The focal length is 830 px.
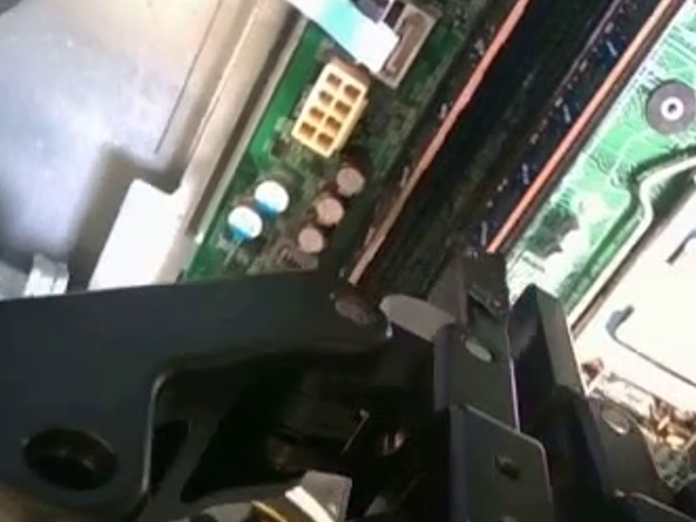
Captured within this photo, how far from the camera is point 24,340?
0.082m

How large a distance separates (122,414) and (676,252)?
159mm

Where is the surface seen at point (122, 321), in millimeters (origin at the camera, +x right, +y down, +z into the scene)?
(-23, 7, 90)

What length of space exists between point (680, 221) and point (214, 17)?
0.404 ft

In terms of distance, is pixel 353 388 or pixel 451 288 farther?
pixel 451 288

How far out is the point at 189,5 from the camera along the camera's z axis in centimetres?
21.4

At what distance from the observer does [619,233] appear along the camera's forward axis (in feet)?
0.661

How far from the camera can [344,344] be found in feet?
0.336

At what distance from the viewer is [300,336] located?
10.0 cm

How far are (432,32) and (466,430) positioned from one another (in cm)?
11.7

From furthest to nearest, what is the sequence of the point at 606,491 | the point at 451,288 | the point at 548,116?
the point at 548,116 > the point at 451,288 > the point at 606,491

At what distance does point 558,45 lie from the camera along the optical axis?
18.3cm

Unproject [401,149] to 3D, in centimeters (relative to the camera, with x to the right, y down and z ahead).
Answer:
(1.3, -2.5, 19.4)

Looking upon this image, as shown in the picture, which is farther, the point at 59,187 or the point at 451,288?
the point at 59,187

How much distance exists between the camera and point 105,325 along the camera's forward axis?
0.088 metres

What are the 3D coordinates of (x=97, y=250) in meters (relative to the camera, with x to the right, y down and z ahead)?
(-0.069, -0.002, 0.244)

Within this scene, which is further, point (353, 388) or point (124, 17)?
point (124, 17)

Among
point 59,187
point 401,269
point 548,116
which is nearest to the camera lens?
point 548,116

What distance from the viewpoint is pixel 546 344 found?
13.4 centimetres

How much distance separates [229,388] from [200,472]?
1.2 centimetres

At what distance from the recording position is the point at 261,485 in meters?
0.103

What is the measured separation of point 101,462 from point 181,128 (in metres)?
0.163

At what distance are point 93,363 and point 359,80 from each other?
118 millimetres
